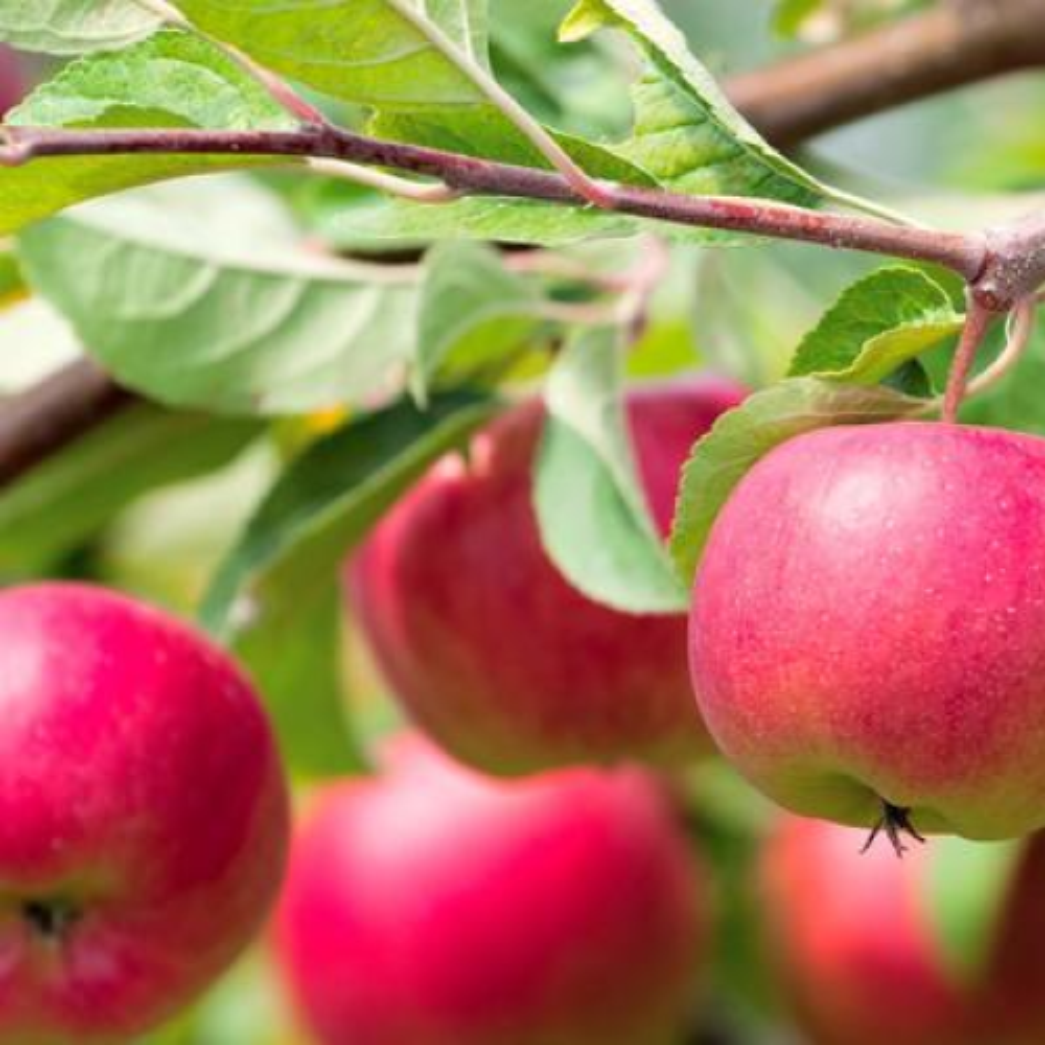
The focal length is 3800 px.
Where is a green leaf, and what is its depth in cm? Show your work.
Location: (222, 302)
Endpoints: (21, 243), (410, 352)
Apparent span = √((410 − 21)² + (352 − 243)²) = 404 px
True span ≈ 7.0 cm
Depth = focal length × true span / apparent span = 3800 × 7.0 / 404 = 65.8 cm
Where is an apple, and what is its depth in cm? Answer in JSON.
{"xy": [924, 628], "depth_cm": 49.8}
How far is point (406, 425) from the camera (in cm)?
65.8
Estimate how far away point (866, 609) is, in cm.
50.0
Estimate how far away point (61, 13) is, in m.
0.525
